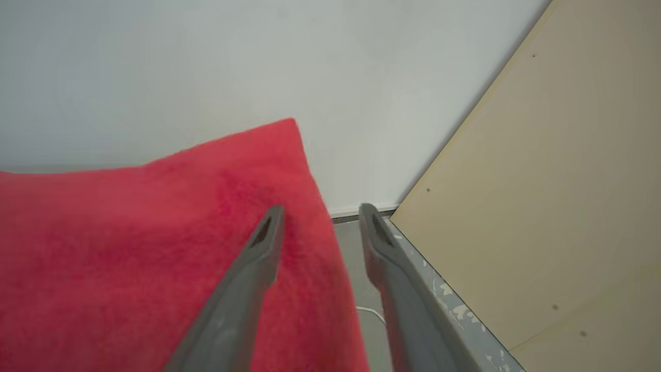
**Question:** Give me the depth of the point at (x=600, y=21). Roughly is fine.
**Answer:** 41 cm

